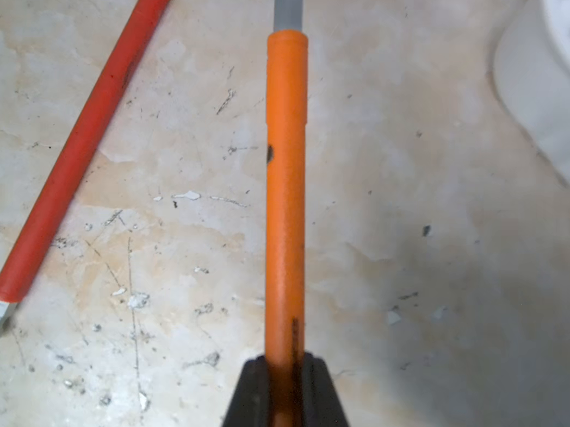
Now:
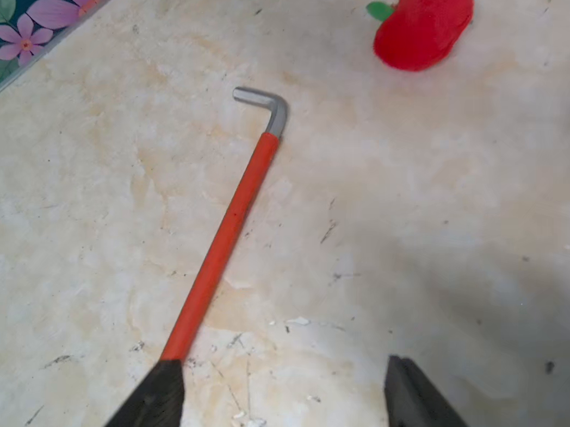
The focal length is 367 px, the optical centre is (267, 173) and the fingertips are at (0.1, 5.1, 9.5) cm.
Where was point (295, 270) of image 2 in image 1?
[186, 142]
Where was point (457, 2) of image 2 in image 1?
out of view
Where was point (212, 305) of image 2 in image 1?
[85, 181]
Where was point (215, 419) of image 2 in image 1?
[91, 298]
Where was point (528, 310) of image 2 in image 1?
[415, 181]
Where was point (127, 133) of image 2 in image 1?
out of view
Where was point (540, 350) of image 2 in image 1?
[420, 216]
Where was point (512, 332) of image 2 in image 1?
[398, 201]
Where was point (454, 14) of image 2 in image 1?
out of view
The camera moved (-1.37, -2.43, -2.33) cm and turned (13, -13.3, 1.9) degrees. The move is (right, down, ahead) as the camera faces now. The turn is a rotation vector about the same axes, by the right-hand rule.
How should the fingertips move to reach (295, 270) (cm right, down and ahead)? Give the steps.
Match in image 1: (186, 142)
Lens distortion: small, but non-square pixels can throw off triangulation
Depth by eye ≈ 22.4 cm
Right of the camera ≈ 1.7 cm
Down from the camera ≈ 5.5 cm
Offset = (right, down, depth) - fingertips = (1.7, 5.5, 22.4) - (0.1, 5.1, 9.5) = (1.6, 0.4, 12.9) cm
Would closing now pinch that exact spot? no
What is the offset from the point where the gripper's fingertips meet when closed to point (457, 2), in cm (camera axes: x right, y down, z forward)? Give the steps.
Match in image 1: out of view, so can't triangulate
Depth by eye ≈ 24.7 cm
Right of the camera ≈ 12.8 cm
Down from the camera ≈ -10.7 cm
Offset = (right, down, depth) - fingertips = (12.8, -10.7, 24.7) - (0.1, 5.1, 9.5) = (12.7, -15.8, 15.2) cm
Would closing now pinch that exact spot? no
